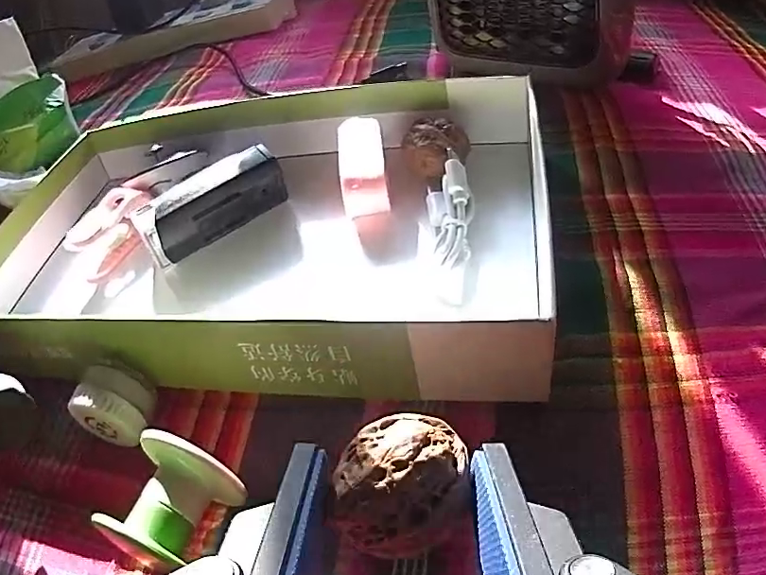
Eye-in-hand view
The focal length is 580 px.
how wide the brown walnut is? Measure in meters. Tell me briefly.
Best guess: 0.027 metres.

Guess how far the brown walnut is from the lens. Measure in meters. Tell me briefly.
It's roughly 0.108 metres from the lens.

